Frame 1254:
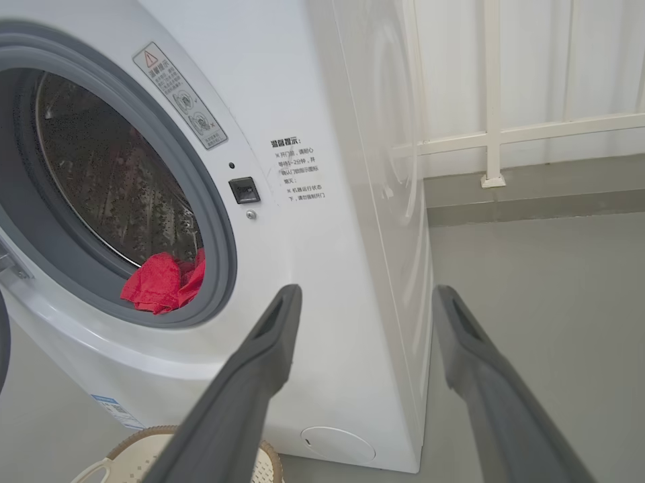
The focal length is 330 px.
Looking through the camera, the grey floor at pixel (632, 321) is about 534 mm away.
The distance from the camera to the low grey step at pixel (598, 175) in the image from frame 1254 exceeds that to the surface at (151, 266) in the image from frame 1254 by 363 mm.
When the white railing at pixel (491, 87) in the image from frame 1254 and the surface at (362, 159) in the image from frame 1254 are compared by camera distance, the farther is the white railing at pixel (491, 87) in the image from frame 1254.
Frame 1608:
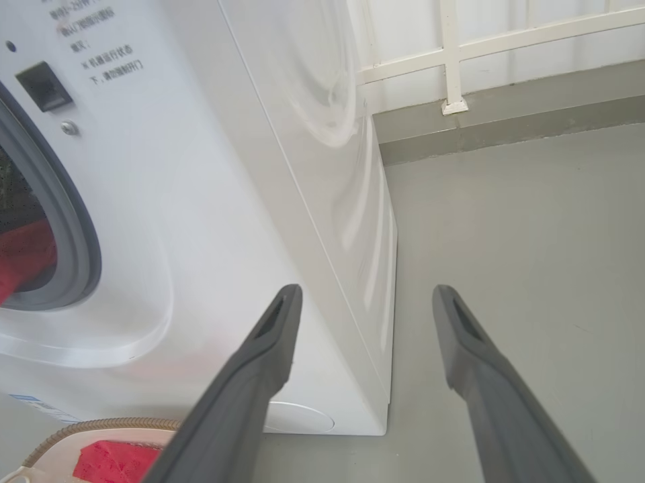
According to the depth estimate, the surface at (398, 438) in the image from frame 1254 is 383 mm from the camera.
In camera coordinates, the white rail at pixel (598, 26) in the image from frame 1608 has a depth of 663 mm.
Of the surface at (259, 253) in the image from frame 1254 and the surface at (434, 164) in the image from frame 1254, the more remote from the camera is the surface at (434, 164) in the image from frame 1254.
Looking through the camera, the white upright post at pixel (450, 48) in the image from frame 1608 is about 751 mm away.
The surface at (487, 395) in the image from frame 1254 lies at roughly 60 mm from the camera.
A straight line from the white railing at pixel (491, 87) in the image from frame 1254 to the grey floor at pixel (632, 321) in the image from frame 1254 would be 622 mm long.
